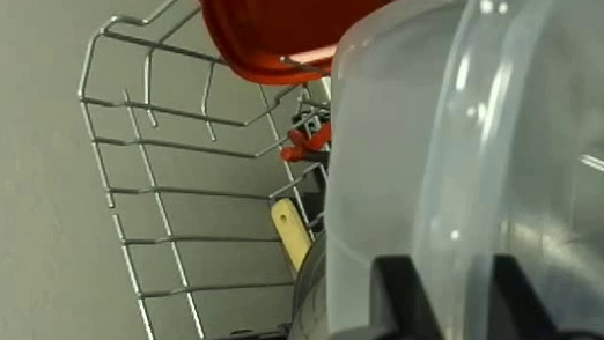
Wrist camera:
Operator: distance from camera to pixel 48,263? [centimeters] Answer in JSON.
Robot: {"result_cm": 66.0}
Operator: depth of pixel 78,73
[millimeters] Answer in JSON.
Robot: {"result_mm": 763}
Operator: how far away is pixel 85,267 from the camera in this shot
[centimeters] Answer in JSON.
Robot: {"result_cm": 68.3}
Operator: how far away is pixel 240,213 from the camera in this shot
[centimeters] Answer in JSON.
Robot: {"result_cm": 74.3}
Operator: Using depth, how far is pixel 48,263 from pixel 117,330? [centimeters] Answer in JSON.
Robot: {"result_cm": 7.8}
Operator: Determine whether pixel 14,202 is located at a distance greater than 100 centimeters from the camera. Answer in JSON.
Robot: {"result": false}
